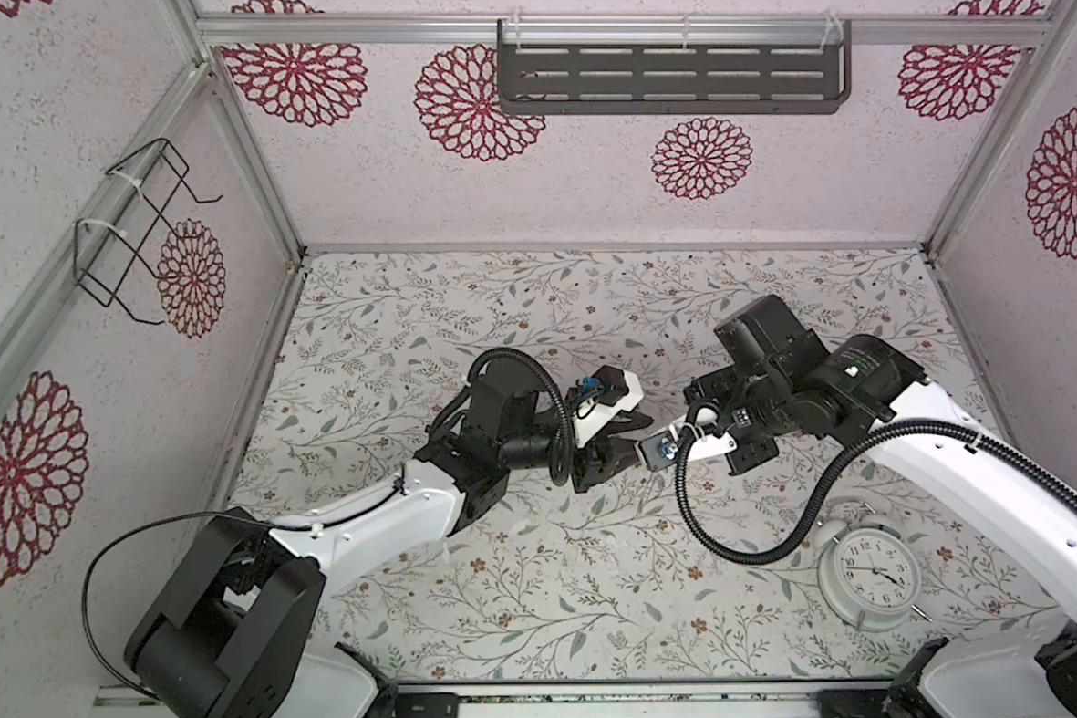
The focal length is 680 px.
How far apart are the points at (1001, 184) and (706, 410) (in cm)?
78.1
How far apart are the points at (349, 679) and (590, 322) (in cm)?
64.7
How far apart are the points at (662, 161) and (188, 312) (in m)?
0.765
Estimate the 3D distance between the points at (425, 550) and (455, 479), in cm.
32.3
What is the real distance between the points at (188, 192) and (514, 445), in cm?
56.1
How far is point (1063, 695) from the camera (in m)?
0.469
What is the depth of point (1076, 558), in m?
0.426
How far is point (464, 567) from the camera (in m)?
0.877
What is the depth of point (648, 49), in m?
0.956
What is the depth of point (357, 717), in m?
0.638
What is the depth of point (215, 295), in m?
1.037
